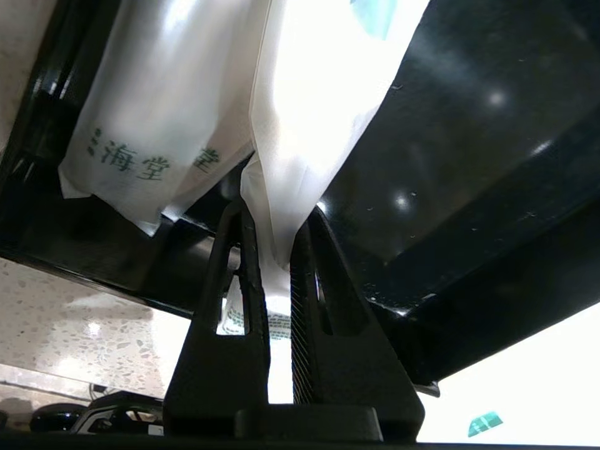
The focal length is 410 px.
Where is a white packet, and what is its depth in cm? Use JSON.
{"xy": [160, 97], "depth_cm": 11.6}
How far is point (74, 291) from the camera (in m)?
0.18
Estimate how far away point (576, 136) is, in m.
0.15
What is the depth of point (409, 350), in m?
0.20
